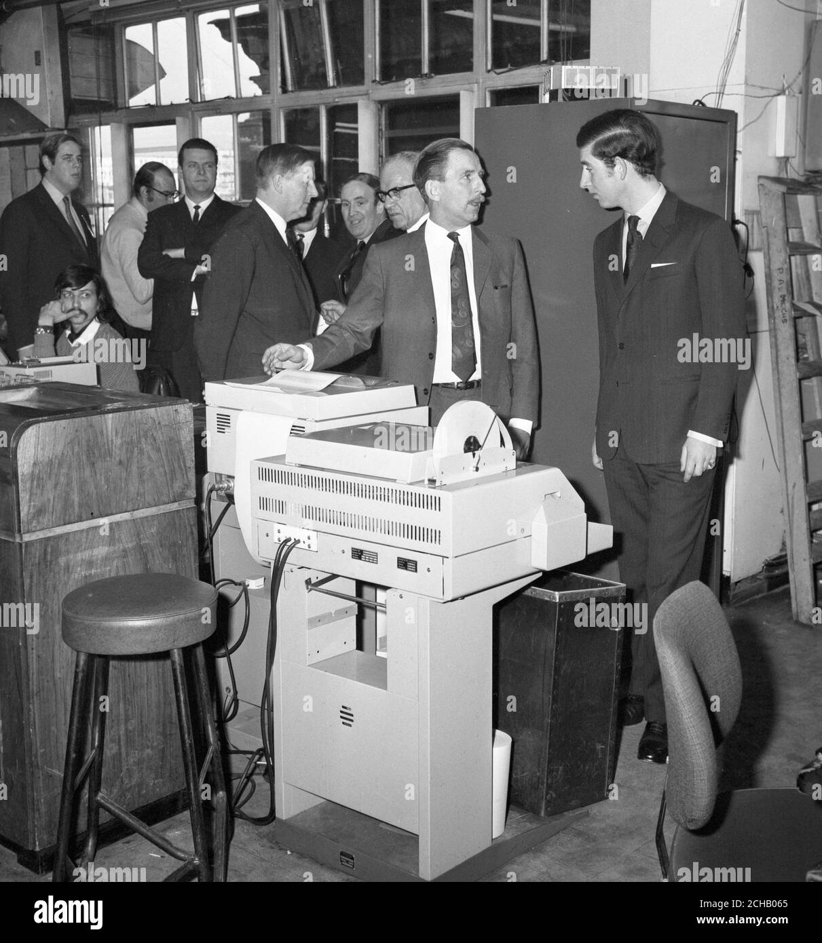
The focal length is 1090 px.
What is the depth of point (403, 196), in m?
4.039
